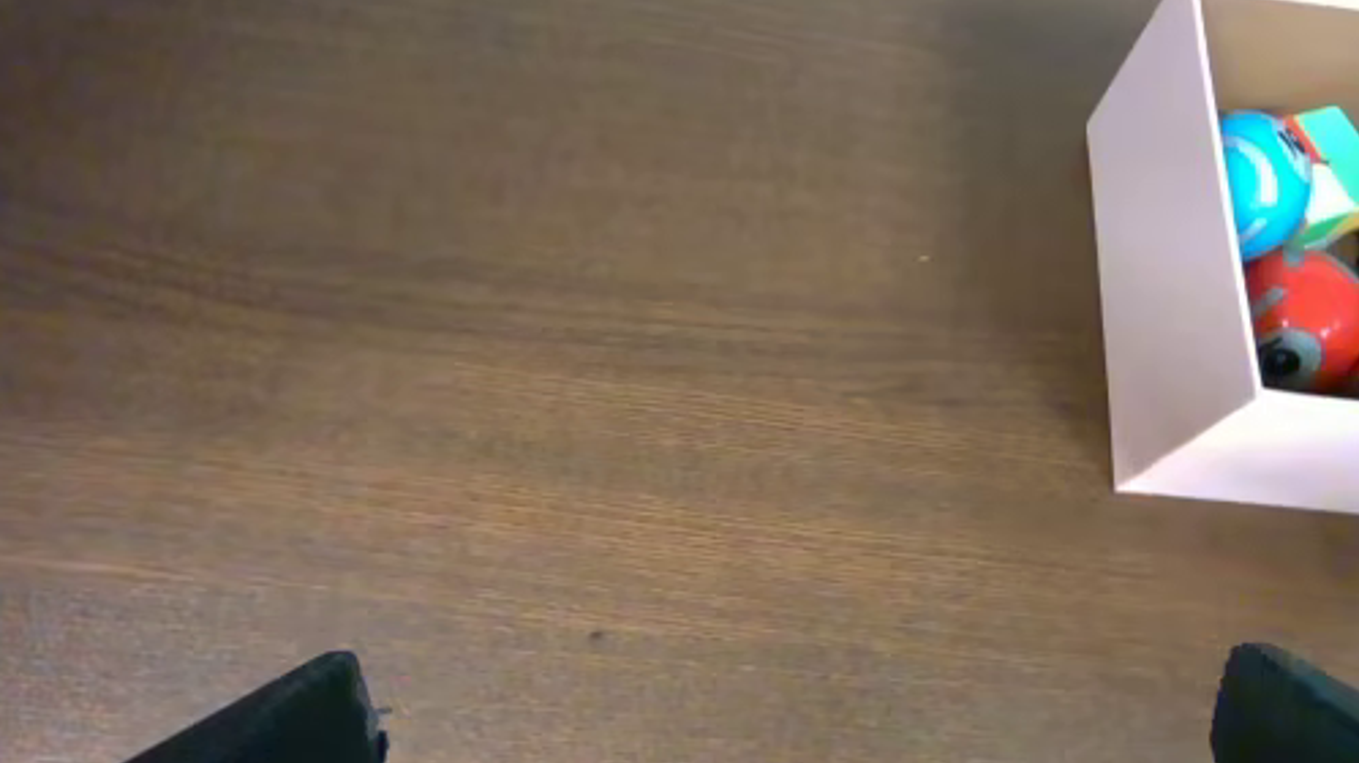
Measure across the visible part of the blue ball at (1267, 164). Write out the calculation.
Actual size ≈ 5.1 cm
Edge pixels: (1260, 111), (1279, 243)
Apparent size = √((1279 - 1260)² + (243 - 111)²) = 133 px
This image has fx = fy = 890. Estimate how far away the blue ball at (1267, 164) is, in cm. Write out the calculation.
Depth = focal length · actual size / apparent size = 890 · 5.1 / 133 = 34.1 cm
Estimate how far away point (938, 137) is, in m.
0.421
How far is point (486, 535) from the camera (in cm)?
32.6
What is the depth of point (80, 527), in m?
0.312
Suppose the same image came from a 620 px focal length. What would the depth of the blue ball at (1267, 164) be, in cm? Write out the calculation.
Depth = focal length · actual size / apparent size = 620 · 5.1 / 133 = 23.8 cm
